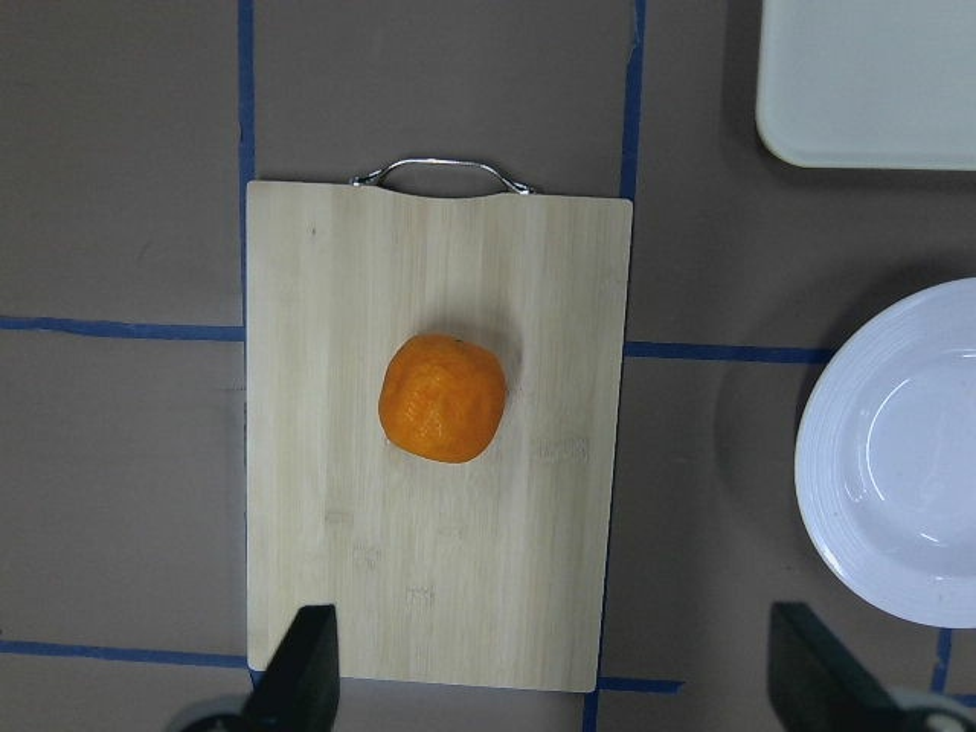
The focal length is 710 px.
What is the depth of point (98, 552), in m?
0.49
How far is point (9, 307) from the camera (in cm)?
47.0
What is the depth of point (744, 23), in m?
0.43
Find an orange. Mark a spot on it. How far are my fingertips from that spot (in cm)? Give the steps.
Where the fingertips would meet: at (546, 622), depth ≈ 16.0 cm
Orange: at (443, 398), depth ≈ 38.9 cm
Forward = object depth - fingertip depth = 38.9 - 16.0 = 22.9 cm
Right of the fingertips ≈ -3.9 cm
Down from the fingertips ≈ -4.1 cm
Distance = sqrt(forward^2 + right^2 + down^2) = sqrt(22.9^2 + (-3.9)^2 + (-4.1)^2) = 23.6 cm
